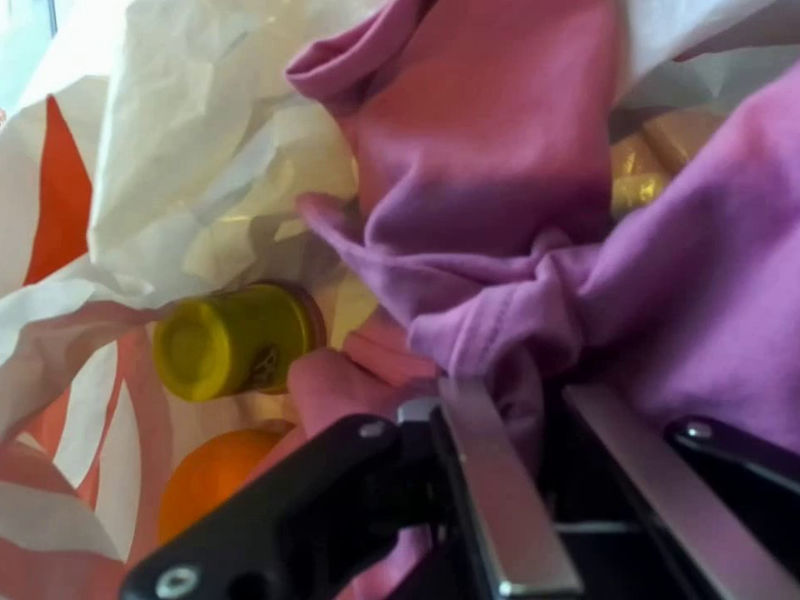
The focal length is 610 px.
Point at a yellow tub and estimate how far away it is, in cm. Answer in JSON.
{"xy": [237, 342], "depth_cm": 22.1}
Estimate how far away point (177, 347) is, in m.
0.23
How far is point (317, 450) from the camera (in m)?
0.11
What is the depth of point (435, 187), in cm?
14.3
